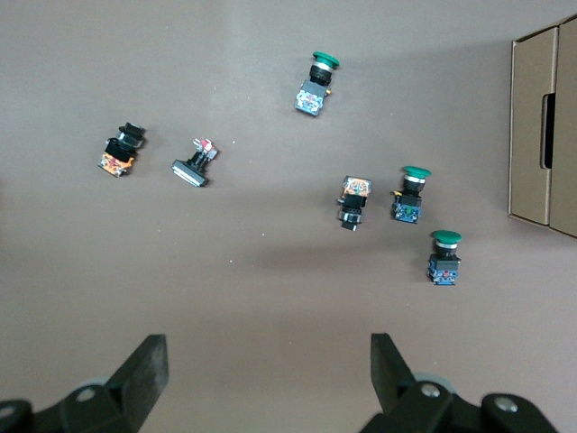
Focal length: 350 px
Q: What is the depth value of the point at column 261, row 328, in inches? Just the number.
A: 22.6
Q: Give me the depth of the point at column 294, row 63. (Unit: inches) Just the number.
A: 19.1
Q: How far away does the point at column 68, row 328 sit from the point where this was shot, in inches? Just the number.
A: 23.1
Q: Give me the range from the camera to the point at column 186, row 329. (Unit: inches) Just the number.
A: 22.8
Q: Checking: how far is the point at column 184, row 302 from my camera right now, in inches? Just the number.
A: 22.4
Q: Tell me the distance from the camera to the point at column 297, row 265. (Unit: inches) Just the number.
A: 21.6
